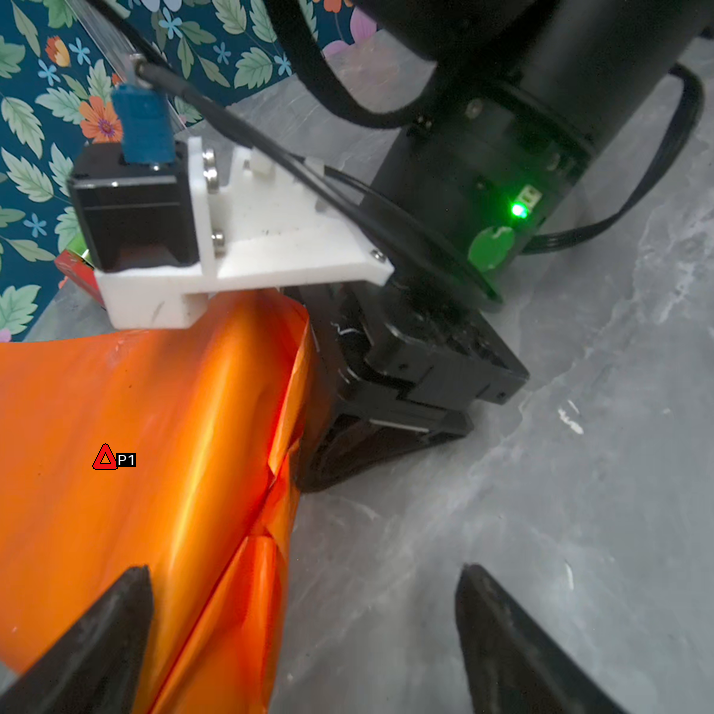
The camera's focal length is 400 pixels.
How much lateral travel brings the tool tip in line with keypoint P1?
Left by 8.0 centimetres
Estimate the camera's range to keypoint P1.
16.1 centimetres
